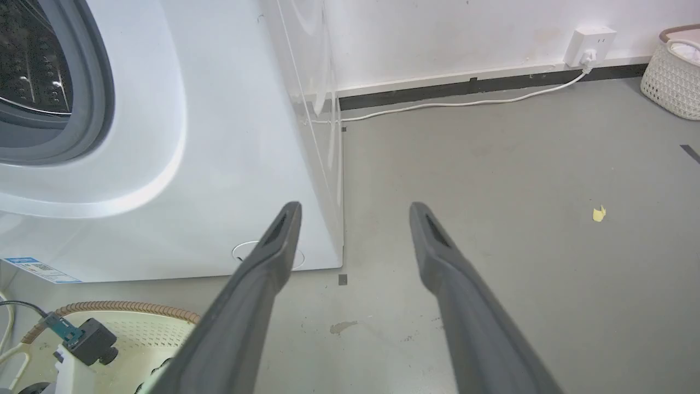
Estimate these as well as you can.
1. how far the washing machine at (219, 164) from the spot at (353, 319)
About 32.9 centimeters.
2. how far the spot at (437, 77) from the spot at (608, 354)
About 69.4 centimeters.
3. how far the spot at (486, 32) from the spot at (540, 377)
About 82.1 centimeters.
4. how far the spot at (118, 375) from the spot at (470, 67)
About 101.7 centimeters.
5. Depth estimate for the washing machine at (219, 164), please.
About 27.4 centimeters.
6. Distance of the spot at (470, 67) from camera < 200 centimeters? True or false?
True.
